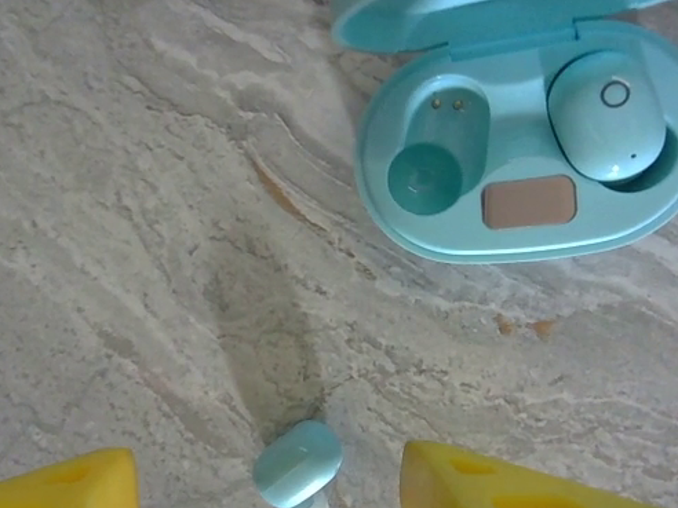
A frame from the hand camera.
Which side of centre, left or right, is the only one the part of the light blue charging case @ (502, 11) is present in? right
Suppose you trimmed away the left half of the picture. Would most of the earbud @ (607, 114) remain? yes
